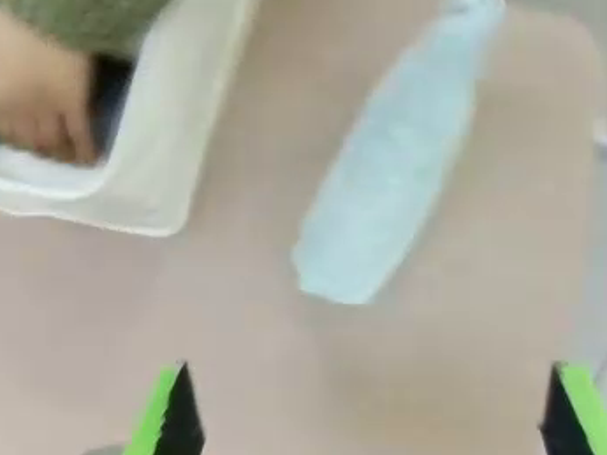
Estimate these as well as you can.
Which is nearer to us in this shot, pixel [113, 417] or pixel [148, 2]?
pixel [148, 2]
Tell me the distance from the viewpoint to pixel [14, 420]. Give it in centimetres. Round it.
51
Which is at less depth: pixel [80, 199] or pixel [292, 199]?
pixel [80, 199]
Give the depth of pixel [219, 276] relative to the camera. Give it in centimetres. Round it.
51
